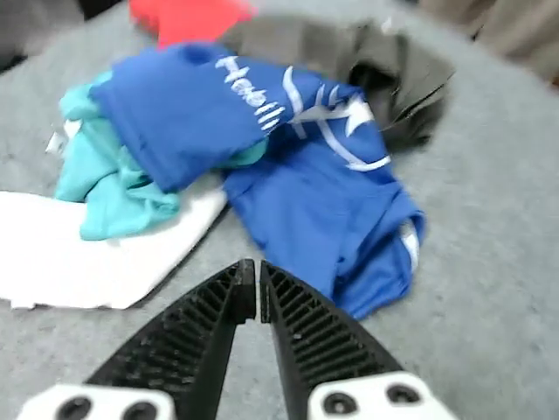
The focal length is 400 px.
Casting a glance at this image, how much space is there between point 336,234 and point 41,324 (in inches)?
8.96

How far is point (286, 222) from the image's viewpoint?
0.975ft

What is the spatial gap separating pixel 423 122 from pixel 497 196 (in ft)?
0.29

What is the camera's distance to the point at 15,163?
353 mm

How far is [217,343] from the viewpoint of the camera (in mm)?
99

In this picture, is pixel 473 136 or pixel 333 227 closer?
pixel 333 227

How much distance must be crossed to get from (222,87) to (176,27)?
0.472ft

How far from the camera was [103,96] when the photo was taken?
11.33 inches

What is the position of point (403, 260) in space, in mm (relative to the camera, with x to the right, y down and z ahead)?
(103, 41, 303)

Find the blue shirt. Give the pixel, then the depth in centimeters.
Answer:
(305, 192), 31.3 centimeters

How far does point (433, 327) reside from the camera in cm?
28.4

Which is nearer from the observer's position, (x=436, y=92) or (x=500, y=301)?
(x=500, y=301)

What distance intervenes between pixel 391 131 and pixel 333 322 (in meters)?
0.27

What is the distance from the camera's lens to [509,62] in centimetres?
38.7

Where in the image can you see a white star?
(358, 114)

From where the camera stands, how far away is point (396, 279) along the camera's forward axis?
0.978 feet

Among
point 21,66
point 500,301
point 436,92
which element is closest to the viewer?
point 500,301

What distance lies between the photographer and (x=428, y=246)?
310 mm

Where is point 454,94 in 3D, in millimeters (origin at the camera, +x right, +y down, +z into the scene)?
(174, -105, 372)
